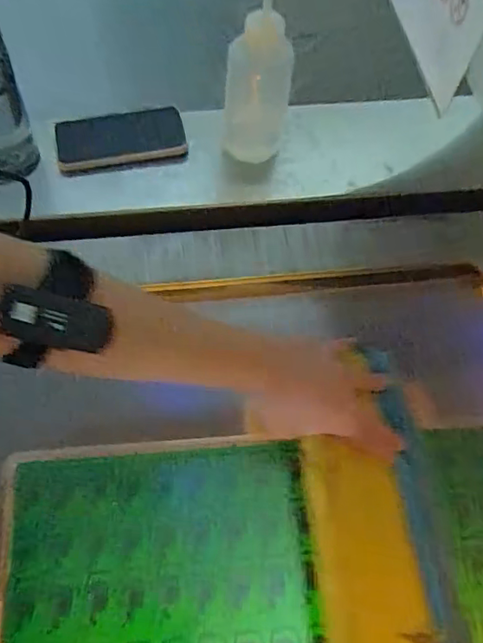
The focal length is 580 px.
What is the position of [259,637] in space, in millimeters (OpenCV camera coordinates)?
(15, 279, 504)

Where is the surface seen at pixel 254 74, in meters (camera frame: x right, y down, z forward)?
(0.014, -0.272, 0.639)

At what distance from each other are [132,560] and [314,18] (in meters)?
0.619

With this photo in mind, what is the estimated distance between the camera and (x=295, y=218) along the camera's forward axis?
693 millimetres

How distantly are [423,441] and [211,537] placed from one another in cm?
23.2

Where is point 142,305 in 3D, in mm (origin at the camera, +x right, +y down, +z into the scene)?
(-79, -13, 453)

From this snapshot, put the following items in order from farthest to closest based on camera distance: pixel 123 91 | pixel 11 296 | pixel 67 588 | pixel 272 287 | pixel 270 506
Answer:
pixel 123 91 > pixel 272 287 > pixel 270 506 > pixel 67 588 > pixel 11 296

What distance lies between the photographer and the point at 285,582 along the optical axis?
52.4 cm

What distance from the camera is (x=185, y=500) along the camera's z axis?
0.557m

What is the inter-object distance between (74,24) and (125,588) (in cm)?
86.4

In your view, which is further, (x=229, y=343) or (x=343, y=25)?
(x=343, y=25)

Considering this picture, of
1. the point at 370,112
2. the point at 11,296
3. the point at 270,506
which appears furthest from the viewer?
the point at 370,112

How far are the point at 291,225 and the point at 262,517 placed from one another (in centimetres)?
33.5

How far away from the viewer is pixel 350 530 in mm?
512

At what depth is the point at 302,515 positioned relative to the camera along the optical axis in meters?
0.555

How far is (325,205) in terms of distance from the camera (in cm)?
69.8

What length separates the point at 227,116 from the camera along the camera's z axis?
2.294 feet

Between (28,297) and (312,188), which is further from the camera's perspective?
(312,188)

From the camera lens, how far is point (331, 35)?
70.2cm

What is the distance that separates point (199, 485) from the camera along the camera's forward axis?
1.856 feet

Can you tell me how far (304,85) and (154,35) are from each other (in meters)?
0.282

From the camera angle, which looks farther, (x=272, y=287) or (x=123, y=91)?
(x=123, y=91)

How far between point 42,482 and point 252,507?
8.04 inches
